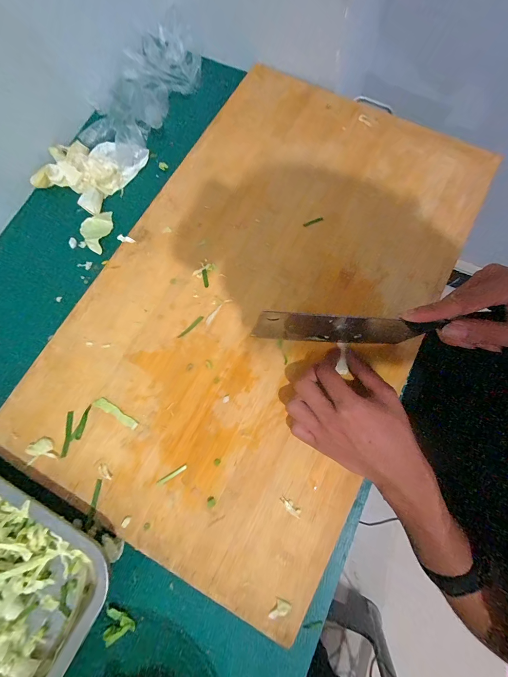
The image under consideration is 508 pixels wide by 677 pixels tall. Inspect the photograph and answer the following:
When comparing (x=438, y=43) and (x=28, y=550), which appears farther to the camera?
(x=438, y=43)

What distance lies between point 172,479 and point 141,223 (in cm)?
33.2

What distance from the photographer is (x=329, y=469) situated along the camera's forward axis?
0.981 feet

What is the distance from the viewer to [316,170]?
39.5 centimetres

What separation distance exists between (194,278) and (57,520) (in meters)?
0.297

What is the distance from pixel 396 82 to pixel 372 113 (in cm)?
32.9

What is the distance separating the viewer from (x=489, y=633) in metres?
0.263

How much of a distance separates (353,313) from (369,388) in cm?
9.9

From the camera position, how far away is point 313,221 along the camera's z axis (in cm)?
37.3

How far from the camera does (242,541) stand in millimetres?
290

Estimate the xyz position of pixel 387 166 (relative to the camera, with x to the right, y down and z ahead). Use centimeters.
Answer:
(19.7, -24.9, 39.0)

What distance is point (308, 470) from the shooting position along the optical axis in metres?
0.302

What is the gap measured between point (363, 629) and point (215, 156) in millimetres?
1168

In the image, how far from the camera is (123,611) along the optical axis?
30.1 centimetres

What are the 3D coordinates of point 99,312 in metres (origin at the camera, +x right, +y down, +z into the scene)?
(-0.194, -0.031, 0.368)

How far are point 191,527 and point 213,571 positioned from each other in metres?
0.048

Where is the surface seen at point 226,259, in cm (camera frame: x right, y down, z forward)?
(-3.4, -10.4, 37.3)

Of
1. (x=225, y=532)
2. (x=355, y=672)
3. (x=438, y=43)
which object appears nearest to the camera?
(x=225, y=532)

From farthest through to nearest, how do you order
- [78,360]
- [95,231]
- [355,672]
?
[355,672]
[95,231]
[78,360]

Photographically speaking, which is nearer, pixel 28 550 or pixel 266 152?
pixel 28 550

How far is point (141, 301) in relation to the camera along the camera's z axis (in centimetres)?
36.8

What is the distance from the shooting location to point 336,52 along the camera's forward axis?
0.594 metres

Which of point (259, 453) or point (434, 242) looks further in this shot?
point (434, 242)
